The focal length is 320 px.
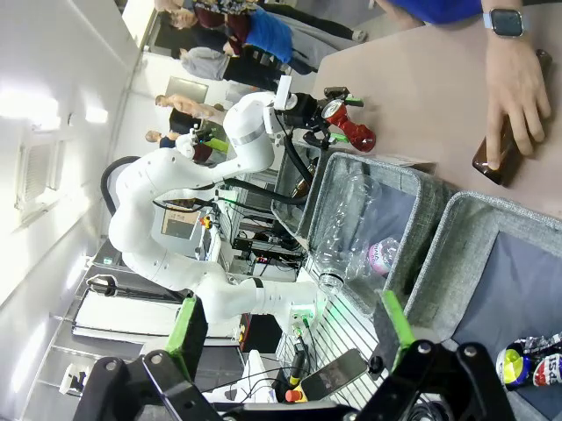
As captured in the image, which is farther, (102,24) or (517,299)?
(102,24)

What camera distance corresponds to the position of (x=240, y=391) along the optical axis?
43.60 inches

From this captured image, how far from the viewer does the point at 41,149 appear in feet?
7.607

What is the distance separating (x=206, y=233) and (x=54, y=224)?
1840 mm

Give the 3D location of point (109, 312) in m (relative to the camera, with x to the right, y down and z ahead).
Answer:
(-2.116, 1.182, 3.392)

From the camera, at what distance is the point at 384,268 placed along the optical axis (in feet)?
1.764

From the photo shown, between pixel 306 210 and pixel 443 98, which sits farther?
pixel 306 210

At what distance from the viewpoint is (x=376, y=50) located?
0.697 meters

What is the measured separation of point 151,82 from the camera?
4854 mm

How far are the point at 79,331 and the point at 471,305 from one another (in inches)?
148.26

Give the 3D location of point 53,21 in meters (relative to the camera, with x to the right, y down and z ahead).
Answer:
(-1.953, -1.670, 1.824)

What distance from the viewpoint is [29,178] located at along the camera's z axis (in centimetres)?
217.7

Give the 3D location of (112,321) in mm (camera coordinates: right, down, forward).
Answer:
(-2009, 1250, 3279)

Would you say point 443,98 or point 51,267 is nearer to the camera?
point 443,98

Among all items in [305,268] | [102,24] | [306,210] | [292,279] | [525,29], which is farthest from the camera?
[102,24]

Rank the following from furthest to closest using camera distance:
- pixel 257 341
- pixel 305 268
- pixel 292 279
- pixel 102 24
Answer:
1. pixel 102 24
2. pixel 292 279
3. pixel 257 341
4. pixel 305 268

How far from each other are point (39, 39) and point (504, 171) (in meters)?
2.988

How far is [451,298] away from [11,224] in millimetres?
2933

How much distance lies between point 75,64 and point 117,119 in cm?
215.9

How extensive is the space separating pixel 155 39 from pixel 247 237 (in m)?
4.406

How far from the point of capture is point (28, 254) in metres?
2.316

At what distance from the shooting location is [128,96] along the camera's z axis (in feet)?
15.688

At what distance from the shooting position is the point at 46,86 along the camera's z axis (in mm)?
2130
